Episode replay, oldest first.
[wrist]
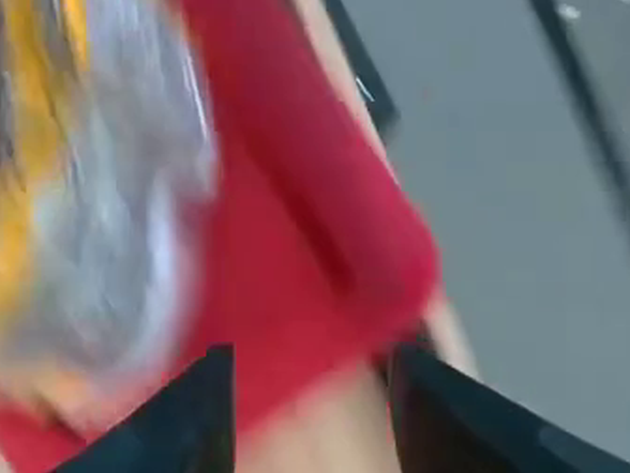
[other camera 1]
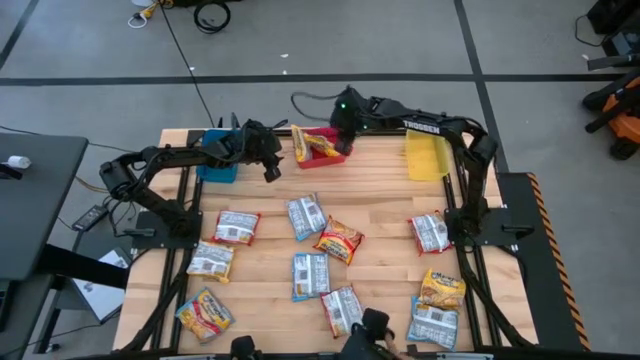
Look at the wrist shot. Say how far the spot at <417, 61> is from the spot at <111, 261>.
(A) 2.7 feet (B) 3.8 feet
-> (B) 3.8 feet
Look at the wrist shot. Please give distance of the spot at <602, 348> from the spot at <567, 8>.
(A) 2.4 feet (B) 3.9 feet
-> (A) 2.4 feet
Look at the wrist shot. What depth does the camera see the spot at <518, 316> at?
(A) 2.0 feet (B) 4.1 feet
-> (B) 4.1 feet
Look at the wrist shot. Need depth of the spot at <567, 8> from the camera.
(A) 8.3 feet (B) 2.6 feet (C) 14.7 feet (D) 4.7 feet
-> (D) 4.7 feet
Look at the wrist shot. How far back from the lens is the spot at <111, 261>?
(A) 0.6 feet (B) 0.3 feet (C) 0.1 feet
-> (A) 0.6 feet
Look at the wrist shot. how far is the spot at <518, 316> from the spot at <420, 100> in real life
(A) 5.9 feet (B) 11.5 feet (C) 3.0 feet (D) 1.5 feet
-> (D) 1.5 feet
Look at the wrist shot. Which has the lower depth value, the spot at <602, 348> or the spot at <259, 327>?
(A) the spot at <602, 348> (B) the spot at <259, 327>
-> (B) the spot at <259, 327>
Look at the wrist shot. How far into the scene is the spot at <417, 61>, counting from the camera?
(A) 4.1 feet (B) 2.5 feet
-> (A) 4.1 feet
